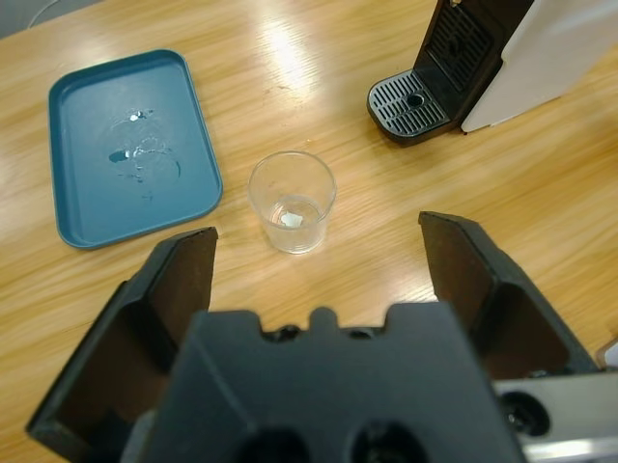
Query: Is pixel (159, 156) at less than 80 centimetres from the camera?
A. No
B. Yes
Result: B
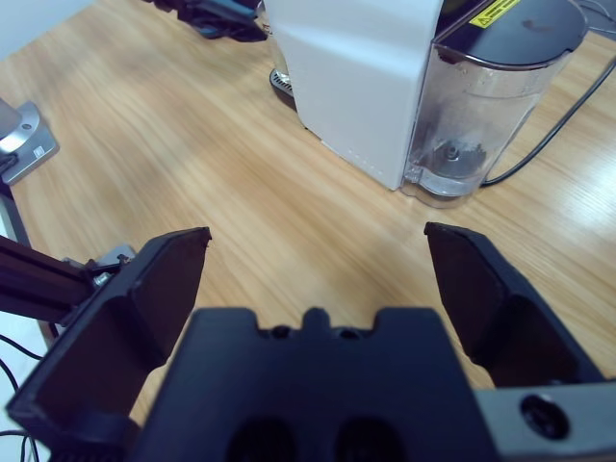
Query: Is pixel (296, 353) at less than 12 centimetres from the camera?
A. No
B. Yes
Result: B
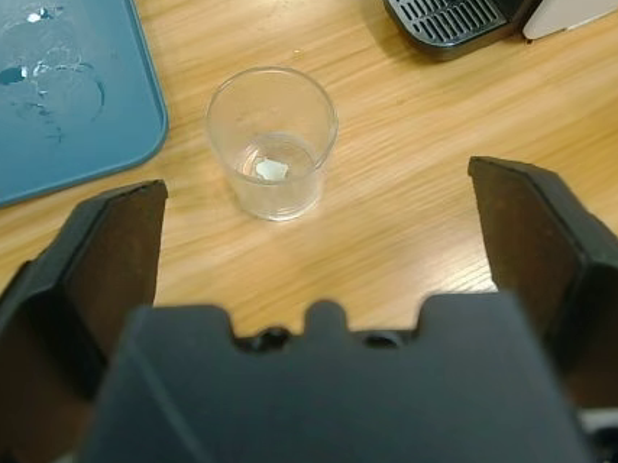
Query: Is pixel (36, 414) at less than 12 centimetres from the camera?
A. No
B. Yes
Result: B
